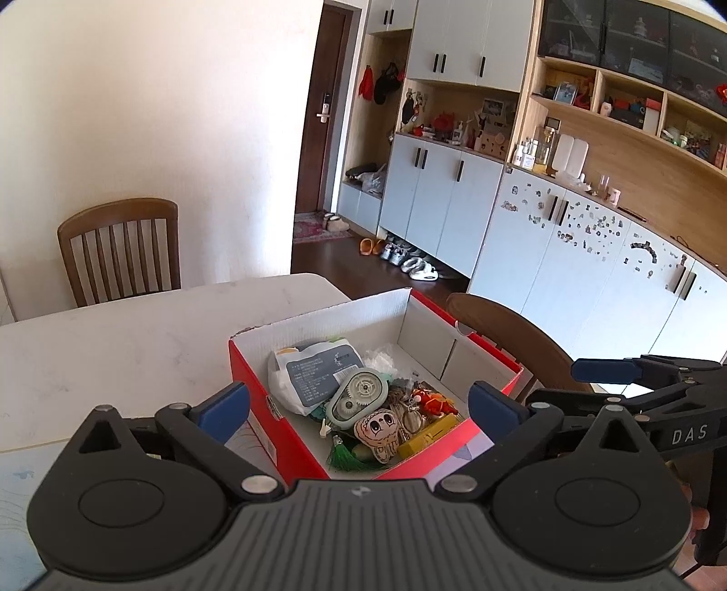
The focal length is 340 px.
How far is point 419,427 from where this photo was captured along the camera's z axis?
1.204 feet

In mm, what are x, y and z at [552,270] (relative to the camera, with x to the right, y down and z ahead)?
(1068, -180, 1670)

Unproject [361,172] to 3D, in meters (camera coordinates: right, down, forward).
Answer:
(0.007, -1.197, 2.978)

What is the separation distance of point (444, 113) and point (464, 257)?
3.961 feet

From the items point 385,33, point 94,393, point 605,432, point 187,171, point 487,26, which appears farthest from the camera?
point 385,33

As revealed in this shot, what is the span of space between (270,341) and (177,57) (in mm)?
1065

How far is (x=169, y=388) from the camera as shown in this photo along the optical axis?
0.396 metres

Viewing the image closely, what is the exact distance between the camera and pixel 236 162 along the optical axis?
1.136 meters

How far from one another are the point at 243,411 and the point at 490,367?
35.3 cm

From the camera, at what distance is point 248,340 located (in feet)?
1.181

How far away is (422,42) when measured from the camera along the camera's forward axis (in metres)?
1.911

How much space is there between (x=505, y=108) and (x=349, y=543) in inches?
100.90

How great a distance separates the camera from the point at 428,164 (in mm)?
2222

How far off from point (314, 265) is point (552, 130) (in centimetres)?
188.6

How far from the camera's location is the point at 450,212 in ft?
7.144

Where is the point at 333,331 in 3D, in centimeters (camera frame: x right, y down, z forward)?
(-3.5, 3.7, 44.4)

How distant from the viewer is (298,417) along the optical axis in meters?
0.398

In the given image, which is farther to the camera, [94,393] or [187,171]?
[187,171]

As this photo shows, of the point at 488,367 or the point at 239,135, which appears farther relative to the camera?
the point at 239,135

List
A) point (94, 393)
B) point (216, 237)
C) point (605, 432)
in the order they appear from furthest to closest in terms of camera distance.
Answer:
point (216, 237)
point (94, 393)
point (605, 432)

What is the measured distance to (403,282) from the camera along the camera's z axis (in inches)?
95.05

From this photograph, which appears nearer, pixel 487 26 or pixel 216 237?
pixel 216 237

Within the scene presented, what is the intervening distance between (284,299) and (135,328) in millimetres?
279
